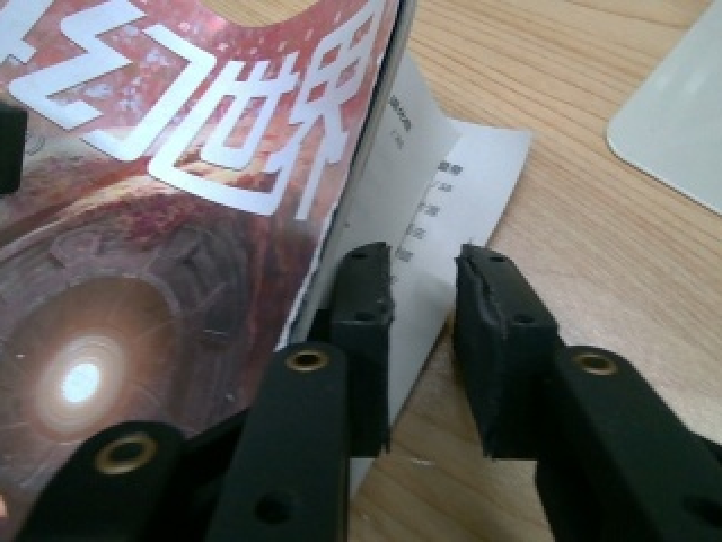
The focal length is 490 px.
If I'm looking through this camera, how far away is the point at (x=675, y=242) (meters)? 0.115 m
Tell me the distance between the white printed slip at (x=459, y=184) and the point at (x=479, y=464). Use meters. 0.069 m
How far is the white printed slip at (x=459, y=184) from me, looking through this camera (meters)? 0.129 m
